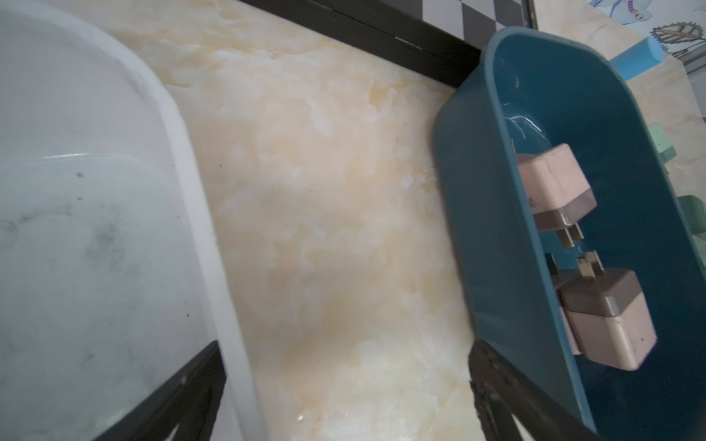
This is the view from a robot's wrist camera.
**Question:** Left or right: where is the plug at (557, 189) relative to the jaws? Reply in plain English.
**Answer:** Right, judging by the image.

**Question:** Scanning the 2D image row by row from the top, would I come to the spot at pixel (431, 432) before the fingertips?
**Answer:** No.

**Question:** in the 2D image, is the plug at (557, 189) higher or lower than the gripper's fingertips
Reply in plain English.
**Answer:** The plug at (557, 189) is higher in the 2D image.

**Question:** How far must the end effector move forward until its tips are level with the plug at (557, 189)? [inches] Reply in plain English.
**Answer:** That'd be 3.1 inches.

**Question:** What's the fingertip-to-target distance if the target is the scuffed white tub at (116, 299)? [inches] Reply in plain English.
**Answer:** Roughly 4.2 inches.

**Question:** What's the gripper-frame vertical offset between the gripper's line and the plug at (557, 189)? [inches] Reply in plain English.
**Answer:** Move 1.3 inches up.

